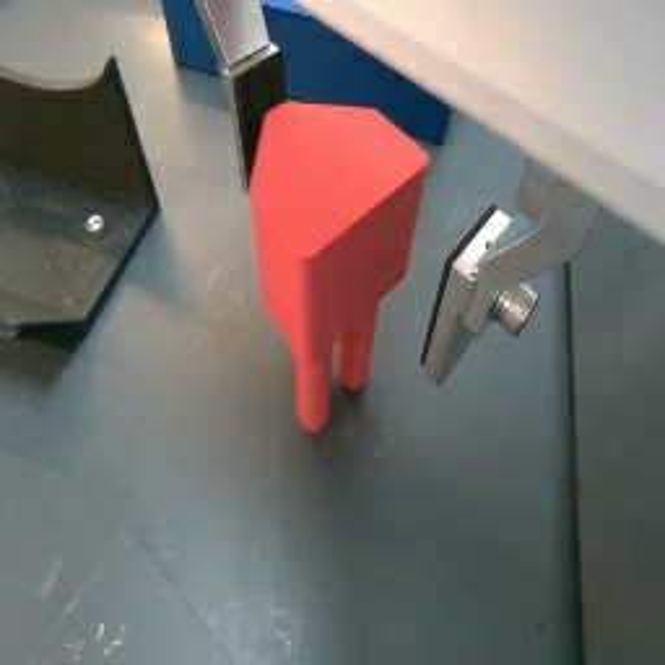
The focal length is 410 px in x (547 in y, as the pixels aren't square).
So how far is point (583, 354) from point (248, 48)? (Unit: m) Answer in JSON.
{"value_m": 0.187}
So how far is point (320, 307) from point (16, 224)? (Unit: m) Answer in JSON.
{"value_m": 0.223}
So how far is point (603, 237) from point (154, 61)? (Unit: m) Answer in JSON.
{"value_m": 0.348}
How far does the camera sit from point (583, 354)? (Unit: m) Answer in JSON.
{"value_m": 0.202}
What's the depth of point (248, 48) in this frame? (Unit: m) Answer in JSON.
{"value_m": 0.141}
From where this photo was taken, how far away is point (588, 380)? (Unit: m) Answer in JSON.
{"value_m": 0.194}
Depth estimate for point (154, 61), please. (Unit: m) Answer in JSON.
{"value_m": 0.340}
